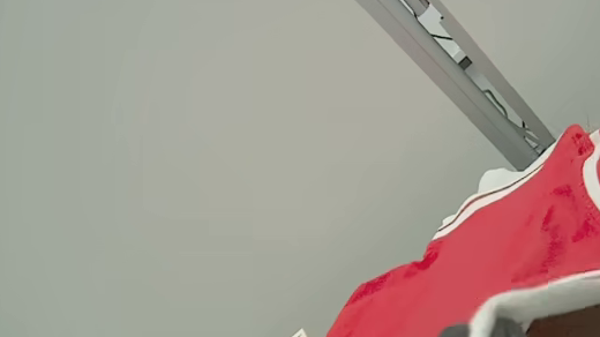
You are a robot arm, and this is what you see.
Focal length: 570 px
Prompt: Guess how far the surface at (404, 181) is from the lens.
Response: Around 0.798 metres.

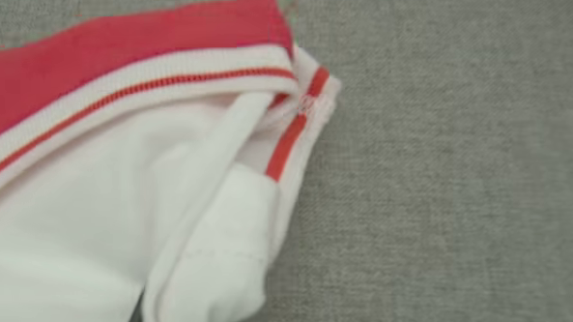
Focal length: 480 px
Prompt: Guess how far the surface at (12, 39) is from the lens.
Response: Around 0.152 metres.

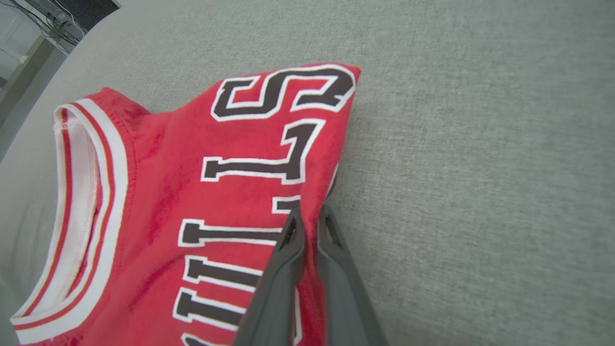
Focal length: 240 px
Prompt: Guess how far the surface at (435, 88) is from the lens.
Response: Around 0.121 metres.

